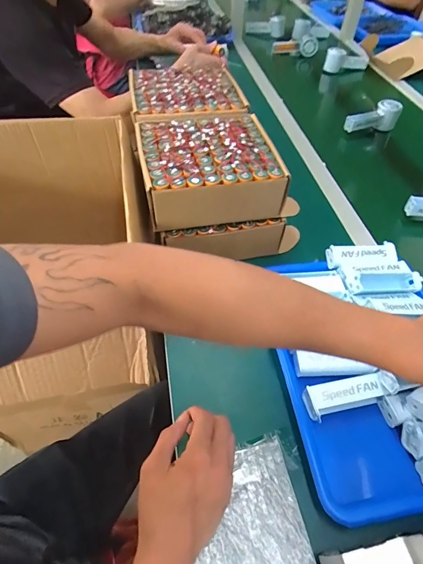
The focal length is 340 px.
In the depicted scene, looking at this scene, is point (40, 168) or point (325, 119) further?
point (325, 119)

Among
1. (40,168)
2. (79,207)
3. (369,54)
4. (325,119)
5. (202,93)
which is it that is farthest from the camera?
(325,119)

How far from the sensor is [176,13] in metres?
1.106

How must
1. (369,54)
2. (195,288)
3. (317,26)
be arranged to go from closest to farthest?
(195,288) < (369,54) < (317,26)

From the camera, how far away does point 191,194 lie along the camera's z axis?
0.458 metres

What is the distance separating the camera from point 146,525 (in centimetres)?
30.5

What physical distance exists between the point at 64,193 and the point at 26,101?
0.269 m

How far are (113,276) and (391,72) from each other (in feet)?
4.047

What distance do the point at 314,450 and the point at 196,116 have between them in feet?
1.707

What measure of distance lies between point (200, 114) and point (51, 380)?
1.524 feet

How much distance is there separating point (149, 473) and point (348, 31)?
1499 mm

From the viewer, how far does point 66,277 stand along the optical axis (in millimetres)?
217

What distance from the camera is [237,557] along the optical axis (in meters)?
0.325

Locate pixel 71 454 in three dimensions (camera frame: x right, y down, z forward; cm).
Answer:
(-23.6, 29.3, 58.9)

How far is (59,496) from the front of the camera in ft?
1.772

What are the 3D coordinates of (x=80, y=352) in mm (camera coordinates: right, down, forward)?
(-168, 91, 447)

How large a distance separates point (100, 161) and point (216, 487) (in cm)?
65.4

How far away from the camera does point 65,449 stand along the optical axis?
593mm

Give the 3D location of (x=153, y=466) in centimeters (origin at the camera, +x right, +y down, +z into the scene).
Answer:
(-5.6, 17.7, 33.0)

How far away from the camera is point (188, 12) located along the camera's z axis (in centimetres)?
114.4

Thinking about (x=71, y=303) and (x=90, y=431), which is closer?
(x=71, y=303)

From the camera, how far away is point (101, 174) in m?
0.760
